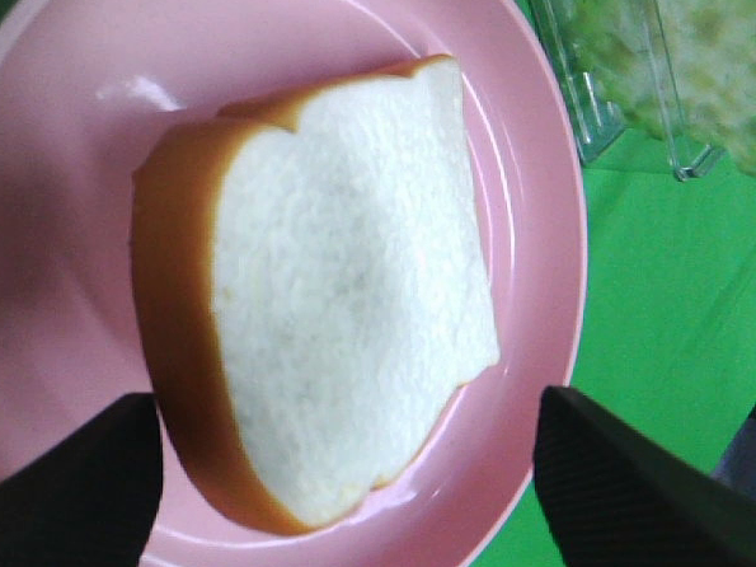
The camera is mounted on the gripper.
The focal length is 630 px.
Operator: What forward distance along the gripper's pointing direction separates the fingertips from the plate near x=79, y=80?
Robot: Roughly 0.048 m.
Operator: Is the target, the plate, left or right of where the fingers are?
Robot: Left.
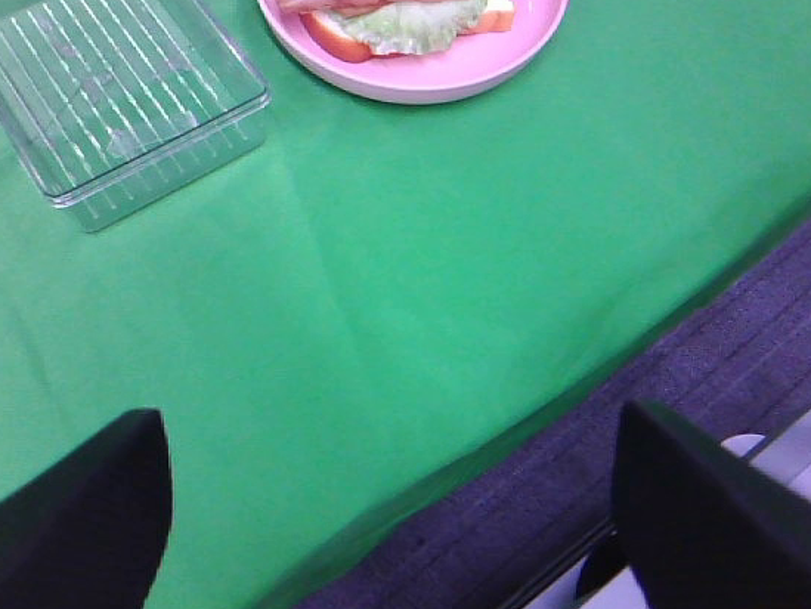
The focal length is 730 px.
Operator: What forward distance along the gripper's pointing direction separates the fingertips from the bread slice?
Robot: Roughly 0.389 m.
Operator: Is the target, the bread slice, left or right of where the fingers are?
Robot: Left.
